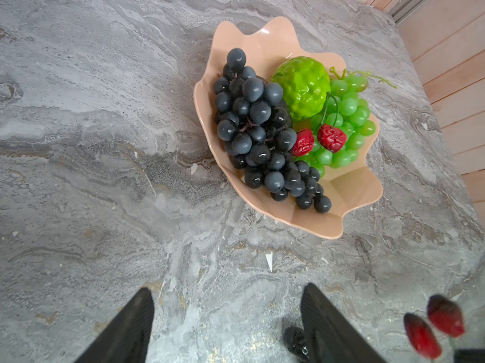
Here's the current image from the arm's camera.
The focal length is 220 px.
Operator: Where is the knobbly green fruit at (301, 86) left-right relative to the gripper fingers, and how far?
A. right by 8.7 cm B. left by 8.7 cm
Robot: A. right by 8.7 cm
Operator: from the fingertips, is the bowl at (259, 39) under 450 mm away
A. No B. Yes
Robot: B. Yes
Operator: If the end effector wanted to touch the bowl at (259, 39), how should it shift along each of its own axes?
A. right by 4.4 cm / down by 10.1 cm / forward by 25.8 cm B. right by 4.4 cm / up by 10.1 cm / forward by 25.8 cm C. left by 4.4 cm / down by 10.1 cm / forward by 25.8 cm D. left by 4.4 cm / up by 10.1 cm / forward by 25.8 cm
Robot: B. right by 4.4 cm / up by 10.1 cm / forward by 25.8 cm
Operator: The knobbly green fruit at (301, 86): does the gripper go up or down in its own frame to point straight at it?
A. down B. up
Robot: B. up
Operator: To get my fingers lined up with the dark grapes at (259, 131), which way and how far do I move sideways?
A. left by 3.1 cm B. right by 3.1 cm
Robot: B. right by 3.1 cm
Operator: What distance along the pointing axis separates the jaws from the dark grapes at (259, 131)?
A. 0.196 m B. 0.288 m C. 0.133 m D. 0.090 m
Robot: C. 0.133 m
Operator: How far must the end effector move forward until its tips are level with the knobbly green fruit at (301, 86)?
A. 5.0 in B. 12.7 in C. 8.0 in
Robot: C. 8.0 in
